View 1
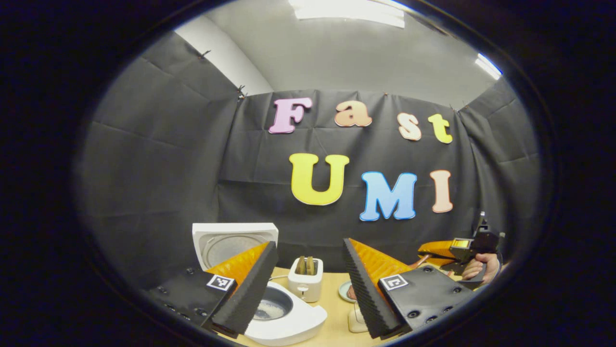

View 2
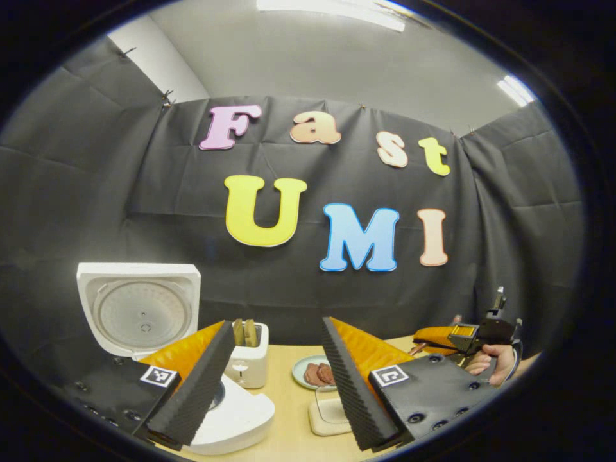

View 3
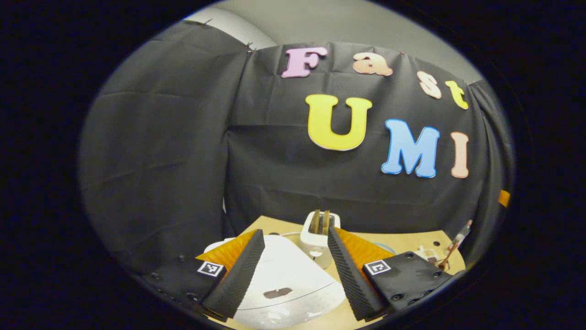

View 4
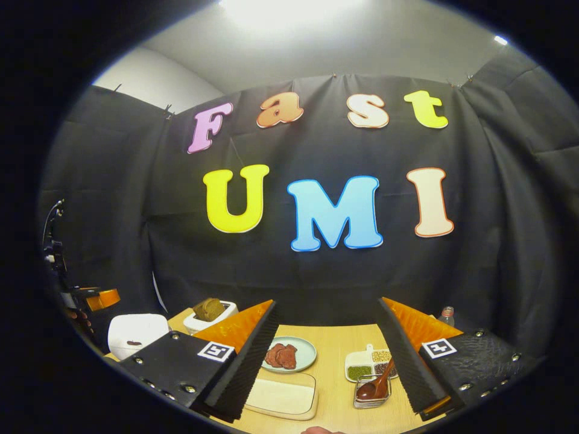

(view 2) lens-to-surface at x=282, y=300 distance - 0.821 m.
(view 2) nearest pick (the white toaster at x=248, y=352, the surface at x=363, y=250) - The white toaster at x=248, y=352.
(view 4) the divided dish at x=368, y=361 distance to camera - 0.363 m.
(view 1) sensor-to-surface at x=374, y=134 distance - 0.896 m.
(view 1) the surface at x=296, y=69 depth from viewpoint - 1.879 m.
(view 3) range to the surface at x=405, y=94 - 0.544 m.
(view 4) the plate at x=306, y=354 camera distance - 0.446 m.
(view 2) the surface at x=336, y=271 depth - 0.857 m.
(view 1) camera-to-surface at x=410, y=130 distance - 0.846 m.
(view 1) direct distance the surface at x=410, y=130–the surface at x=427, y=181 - 0.408 m.
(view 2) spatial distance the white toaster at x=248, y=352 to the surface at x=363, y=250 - 0.652 m.
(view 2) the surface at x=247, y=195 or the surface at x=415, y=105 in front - The surface at x=247, y=195.
